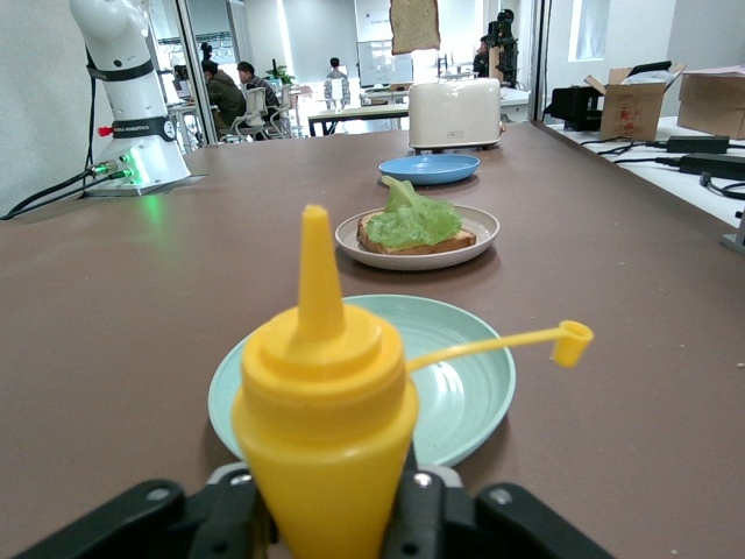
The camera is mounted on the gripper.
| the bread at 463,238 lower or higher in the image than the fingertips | higher |
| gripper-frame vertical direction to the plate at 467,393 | down |
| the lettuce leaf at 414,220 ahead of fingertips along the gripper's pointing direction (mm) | 370 |
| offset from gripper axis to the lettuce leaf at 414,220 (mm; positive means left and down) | (-60, -88) |
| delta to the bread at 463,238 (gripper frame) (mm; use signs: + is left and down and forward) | (-115, -68, +361) |
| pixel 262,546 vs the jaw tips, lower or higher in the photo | lower |
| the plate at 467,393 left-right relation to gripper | right |
